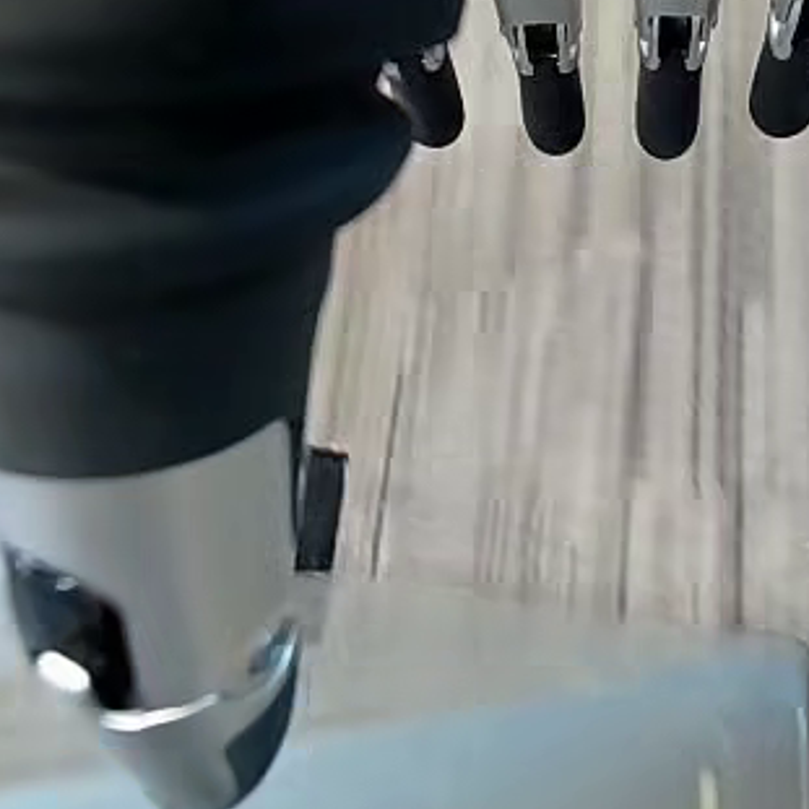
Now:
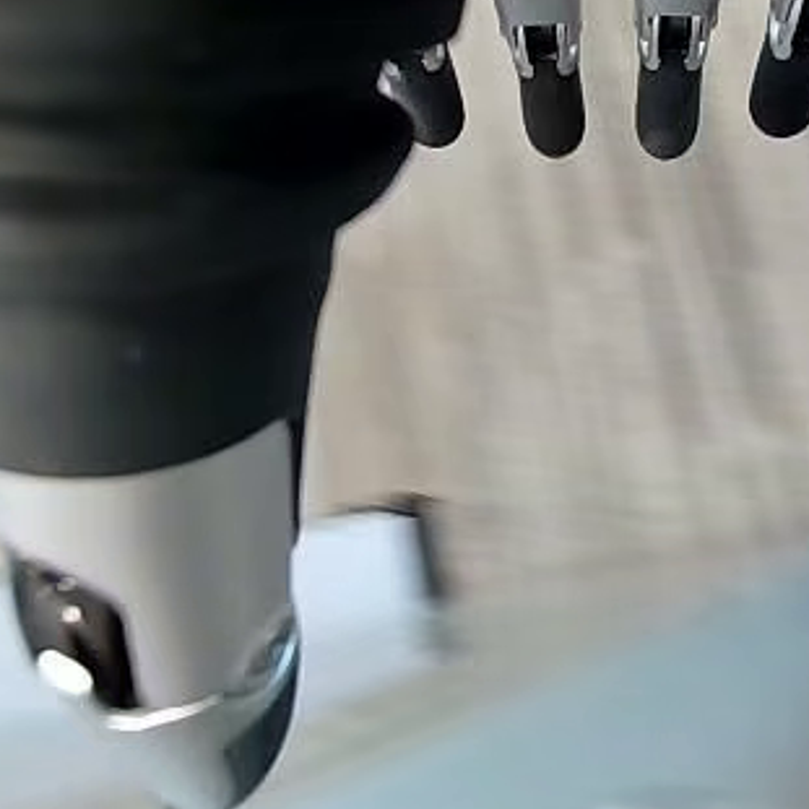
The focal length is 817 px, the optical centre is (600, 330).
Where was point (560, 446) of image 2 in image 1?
[492, 441]
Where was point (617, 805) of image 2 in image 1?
out of view
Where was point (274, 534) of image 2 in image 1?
on the gripper
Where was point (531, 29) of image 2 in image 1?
on the gripper
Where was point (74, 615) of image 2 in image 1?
on the gripper
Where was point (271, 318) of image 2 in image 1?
on the gripper
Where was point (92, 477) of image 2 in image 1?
on the gripper
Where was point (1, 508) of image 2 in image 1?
on the gripper
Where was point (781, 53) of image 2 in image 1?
on the gripper
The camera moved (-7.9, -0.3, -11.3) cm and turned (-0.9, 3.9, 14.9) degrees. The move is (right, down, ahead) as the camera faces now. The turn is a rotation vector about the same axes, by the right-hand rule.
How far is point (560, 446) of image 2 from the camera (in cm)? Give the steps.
Match in image 1: (492, 441)
Lens distortion: small
With the camera's turn undone = (492, 441) rotated by (0.9, -3.9, -14.9) degrees = (467, 461)
Disparity in x = 467 - 560 = -93 px
Pixels from centre = 467 - 600 = -133 px
Depth = (focal length * move right - pixels from centre * move ahead) / disparity = (817 * (-7.9) - (-133) * (-11.3)) / (-93) = (-6454.3 - 1502.9) / (-93) = -7957.2 / (-93) = 85.6 cm
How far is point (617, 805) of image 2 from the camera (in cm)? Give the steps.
Match in image 1: out of view, so can't triangulate
Depth by eye: about 35.9 cm
